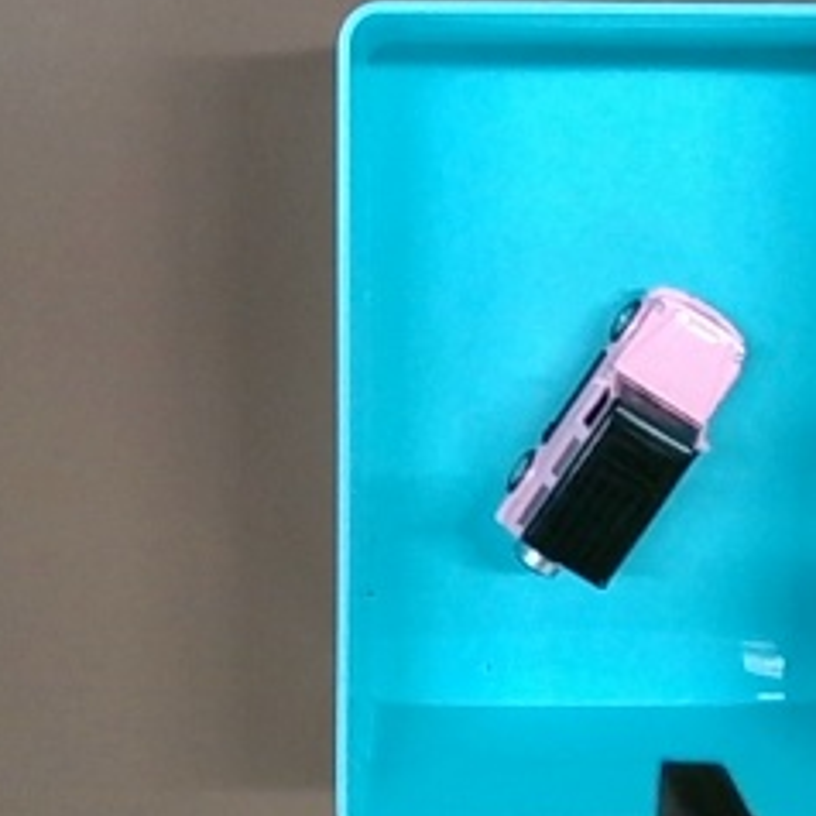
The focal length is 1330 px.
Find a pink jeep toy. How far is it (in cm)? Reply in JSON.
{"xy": [584, 492], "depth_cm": 54.6}
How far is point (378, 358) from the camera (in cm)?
58.5
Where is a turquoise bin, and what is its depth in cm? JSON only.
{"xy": [546, 162], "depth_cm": 57.3}
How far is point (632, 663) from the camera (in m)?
0.61
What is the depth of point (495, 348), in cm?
58.6
